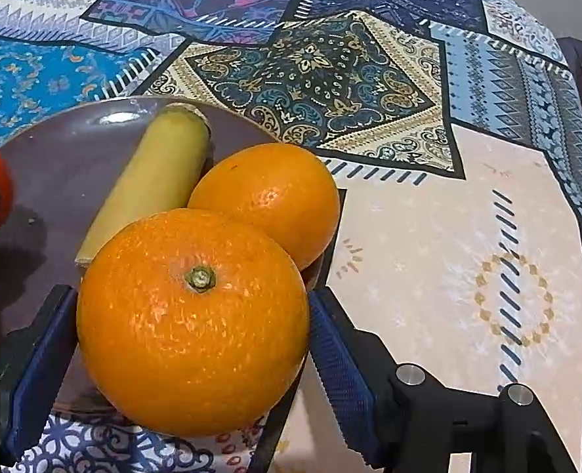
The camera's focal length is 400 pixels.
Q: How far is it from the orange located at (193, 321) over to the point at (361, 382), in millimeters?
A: About 43 mm apart.
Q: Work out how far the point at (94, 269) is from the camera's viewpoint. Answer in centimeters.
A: Close to 10.3 cm.
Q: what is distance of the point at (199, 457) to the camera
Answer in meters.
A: It's about 0.134 m away.
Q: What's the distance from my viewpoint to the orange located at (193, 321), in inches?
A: The orange located at (193, 321) sits about 3.8 in away.
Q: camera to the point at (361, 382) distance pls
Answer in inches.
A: About 3.3 in from the camera.
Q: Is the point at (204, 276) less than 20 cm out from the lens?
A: yes
